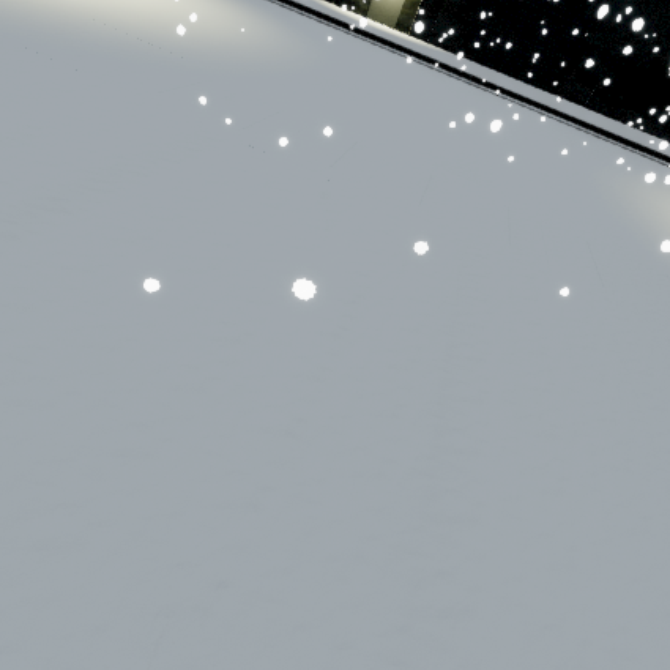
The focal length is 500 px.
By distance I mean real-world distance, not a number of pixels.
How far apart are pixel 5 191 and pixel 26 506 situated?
3203 millimetres

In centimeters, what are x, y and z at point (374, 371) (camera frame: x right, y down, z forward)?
(29, 31, 405)

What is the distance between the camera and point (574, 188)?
12.3m

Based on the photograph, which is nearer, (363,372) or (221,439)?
(221,439)

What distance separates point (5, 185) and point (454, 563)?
4649 mm

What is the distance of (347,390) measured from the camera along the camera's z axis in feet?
12.3

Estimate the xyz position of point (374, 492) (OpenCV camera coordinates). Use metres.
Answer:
(0.23, 0.98, 3.03)

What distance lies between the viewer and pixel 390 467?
3255 mm

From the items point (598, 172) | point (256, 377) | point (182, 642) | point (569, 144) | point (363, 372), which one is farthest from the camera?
point (569, 144)

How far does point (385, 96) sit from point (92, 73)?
7.89m

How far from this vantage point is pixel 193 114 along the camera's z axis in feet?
24.7

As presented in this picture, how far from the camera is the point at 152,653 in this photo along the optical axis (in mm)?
1884

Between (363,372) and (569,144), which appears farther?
(569,144)

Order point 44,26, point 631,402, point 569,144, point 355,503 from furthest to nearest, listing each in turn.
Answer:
point 569,144
point 44,26
point 631,402
point 355,503

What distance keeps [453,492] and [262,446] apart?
129cm

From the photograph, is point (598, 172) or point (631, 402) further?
point (598, 172)

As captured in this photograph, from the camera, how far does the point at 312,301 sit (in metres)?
4.55

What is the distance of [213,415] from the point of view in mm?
3064

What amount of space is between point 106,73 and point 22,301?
583 centimetres

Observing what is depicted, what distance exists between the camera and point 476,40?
26.8 m

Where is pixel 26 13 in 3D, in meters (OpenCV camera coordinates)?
(-5.27, -5.38, 8.72)

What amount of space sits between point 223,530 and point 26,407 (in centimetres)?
130

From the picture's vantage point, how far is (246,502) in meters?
2.63
